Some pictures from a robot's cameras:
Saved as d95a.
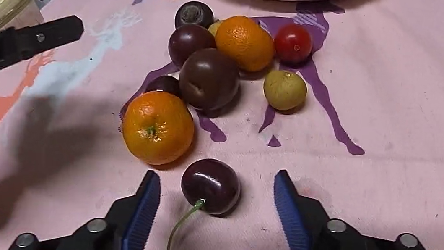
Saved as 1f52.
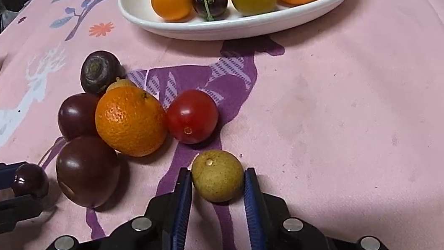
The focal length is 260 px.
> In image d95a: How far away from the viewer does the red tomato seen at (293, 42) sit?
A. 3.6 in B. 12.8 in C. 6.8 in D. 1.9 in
C. 6.8 in
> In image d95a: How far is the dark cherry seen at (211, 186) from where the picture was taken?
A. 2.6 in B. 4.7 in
B. 4.7 in
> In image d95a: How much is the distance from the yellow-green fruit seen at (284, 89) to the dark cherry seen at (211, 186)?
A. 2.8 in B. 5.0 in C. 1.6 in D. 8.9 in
A. 2.8 in
